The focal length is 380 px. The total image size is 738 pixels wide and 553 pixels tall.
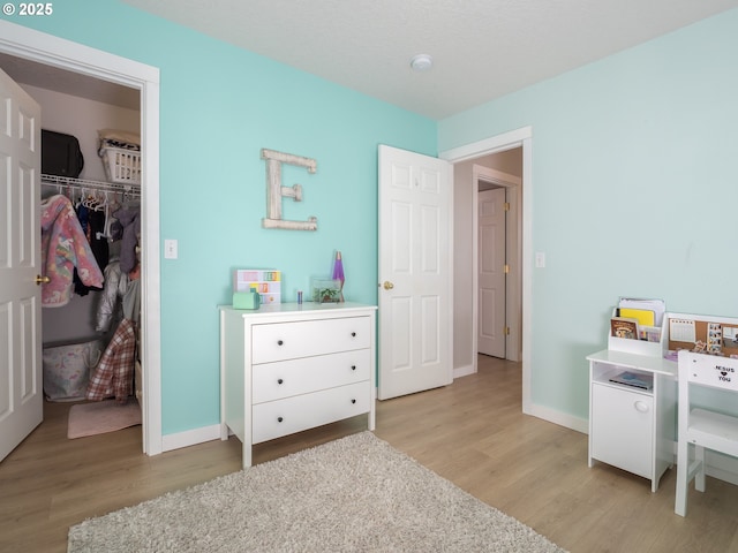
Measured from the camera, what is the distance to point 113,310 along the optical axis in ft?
10.2

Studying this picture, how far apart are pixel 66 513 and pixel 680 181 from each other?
350 cm

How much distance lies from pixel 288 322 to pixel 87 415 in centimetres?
180

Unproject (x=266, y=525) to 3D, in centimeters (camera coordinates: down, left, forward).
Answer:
(103, 42, 155)

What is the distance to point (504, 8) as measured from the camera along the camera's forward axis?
2014mm

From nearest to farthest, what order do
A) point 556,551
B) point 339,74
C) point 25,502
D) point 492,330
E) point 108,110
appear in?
point 556,551 → point 25,502 → point 339,74 → point 108,110 → point 492,330

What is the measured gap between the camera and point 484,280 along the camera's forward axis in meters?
4.79

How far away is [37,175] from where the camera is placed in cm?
246

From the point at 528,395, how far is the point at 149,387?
259cm

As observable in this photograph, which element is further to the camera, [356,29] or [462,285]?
[462,285]

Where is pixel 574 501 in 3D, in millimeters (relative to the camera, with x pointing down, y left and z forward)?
(1060, -968, 1774)

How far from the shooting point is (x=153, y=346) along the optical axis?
2162mm

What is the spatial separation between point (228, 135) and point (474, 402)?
2.69 meters

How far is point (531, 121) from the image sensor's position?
286 cm

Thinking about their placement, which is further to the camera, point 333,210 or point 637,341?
point 333,210

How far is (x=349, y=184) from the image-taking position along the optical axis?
3.00 metres

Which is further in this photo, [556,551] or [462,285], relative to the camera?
[462,285]

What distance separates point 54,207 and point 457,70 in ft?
10.1

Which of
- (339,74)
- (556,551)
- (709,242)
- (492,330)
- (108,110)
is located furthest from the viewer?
(492,330)

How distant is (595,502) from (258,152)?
272 cm

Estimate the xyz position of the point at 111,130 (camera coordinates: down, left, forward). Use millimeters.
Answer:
(-1160, 2049, 3000)

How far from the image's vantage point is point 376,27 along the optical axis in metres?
2.19

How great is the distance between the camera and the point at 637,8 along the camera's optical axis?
1982mm
